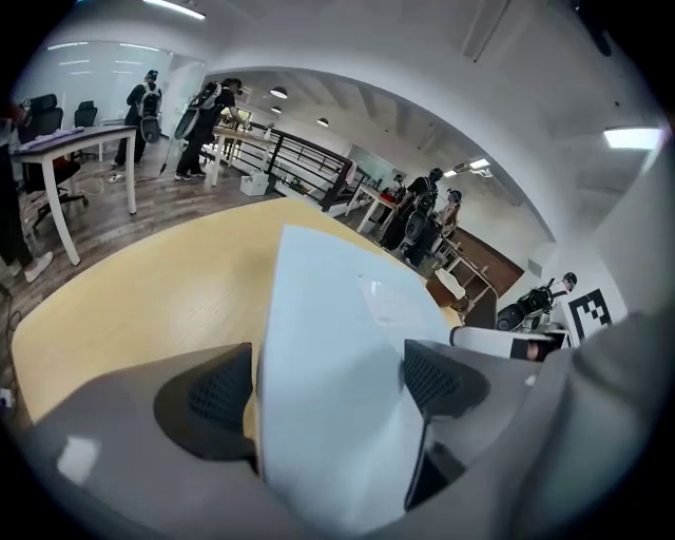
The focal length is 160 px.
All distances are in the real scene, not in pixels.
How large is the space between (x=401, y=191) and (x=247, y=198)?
372.4 cm

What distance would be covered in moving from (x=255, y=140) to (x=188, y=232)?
8.954 ft

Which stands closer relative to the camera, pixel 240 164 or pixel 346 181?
pixel 346 181

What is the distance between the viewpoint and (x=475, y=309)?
1.18 m

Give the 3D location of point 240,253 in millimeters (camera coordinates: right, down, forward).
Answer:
(-131, -20, 206)

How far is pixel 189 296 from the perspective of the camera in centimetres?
13.2

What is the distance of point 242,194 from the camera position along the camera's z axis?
201.5cm

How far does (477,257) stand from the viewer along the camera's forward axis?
12.413 feet

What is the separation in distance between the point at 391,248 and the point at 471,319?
76.95 inches

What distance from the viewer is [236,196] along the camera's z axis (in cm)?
190.1

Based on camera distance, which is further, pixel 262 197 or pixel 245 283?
pixel 262 197

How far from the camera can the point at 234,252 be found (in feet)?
0.66

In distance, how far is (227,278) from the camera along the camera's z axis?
17.1 centimetres

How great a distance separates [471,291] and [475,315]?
11.163 feet

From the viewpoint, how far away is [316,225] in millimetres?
394

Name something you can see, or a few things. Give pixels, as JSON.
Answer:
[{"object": "folder", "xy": [339, 358]}]

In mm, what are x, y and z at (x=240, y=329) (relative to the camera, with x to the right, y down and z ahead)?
(-93, 62, 141)

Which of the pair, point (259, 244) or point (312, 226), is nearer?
point (259, 244)
